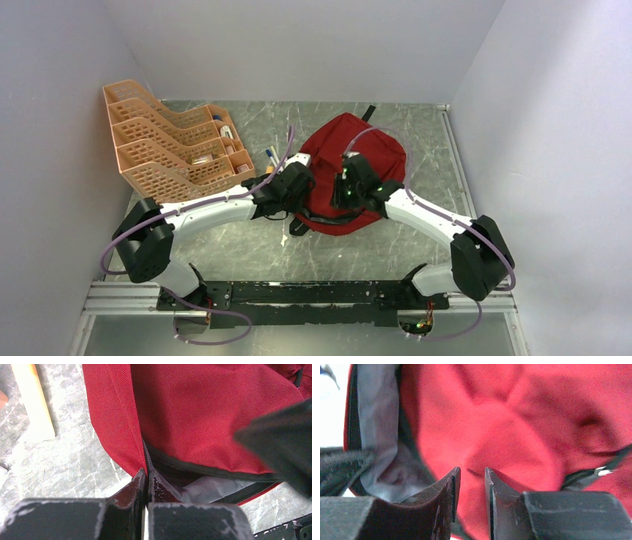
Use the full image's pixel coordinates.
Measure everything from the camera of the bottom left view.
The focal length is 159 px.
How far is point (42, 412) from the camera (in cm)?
20.0
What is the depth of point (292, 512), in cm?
28.8
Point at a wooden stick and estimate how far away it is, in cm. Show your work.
Location: (33, 400)
Endpoints: (24, 404), (44, 397)
Size in pixels = √((44 − 24)² + (404 − 397)²) = 21 px
Real size ≈ 2.5 cm
Depth = focal length × real size / size in pixels = 159 × 2.5 / 21 = 18.9 cm
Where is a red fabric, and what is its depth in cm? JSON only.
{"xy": [205, 419], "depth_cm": 18.2}
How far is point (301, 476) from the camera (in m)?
0.116
